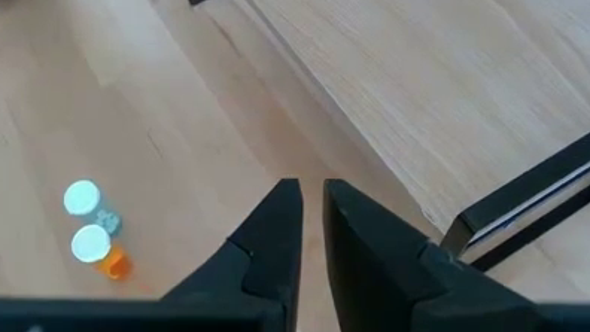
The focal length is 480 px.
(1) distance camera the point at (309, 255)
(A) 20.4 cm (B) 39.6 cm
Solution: (B)
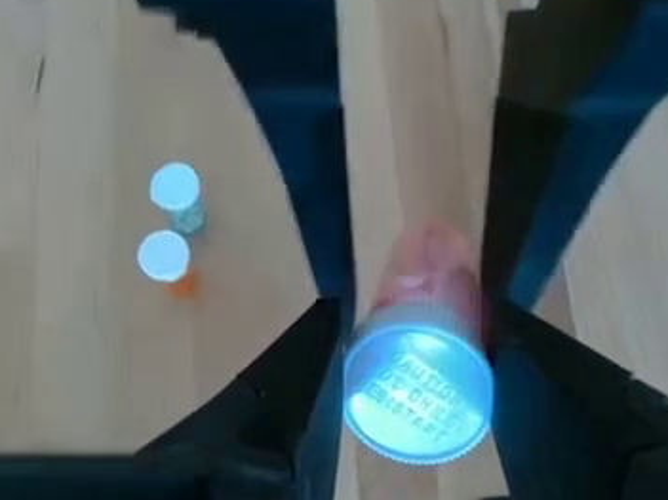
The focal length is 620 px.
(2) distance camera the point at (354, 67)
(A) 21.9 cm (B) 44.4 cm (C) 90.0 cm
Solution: (B)
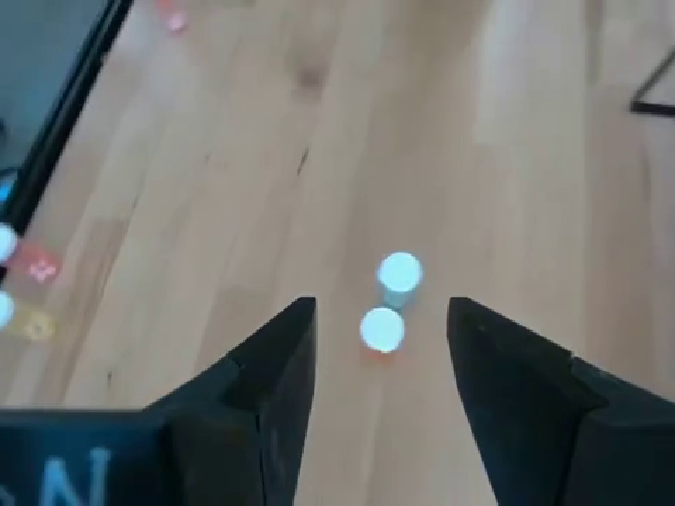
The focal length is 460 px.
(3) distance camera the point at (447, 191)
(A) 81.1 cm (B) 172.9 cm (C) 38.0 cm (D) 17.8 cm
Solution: (C)
